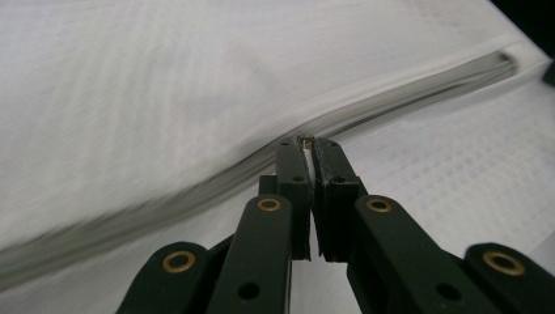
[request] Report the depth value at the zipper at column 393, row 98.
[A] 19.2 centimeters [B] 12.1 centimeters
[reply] [A] 19.2 centimeters
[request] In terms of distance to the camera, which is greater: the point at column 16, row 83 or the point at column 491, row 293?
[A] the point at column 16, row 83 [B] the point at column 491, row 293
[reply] [A] the point at column 16, row 83
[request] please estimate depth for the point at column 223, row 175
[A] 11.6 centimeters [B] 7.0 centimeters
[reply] [A] 11.6 centimeters
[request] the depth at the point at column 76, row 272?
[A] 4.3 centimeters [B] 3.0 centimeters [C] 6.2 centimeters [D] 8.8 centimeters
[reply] [D] 8.8 centimeters
